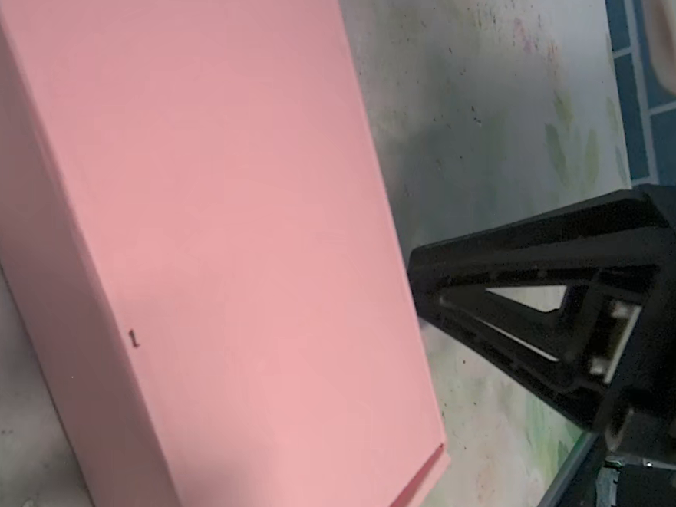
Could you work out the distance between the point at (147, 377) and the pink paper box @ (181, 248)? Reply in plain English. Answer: Going straight from the point at (147, 377) to the pink paper box @ (181, 248) covers 2.7 centimeters.
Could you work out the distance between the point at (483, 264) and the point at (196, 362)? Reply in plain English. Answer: Going straight from the point at (483, 264) to the point at (196, 362) covers 13.9 centimeters.
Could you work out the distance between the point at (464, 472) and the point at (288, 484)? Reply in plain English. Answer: Going straight from the point at (464, 472) to the point at (288, 484) covers 19.1 centimeters.
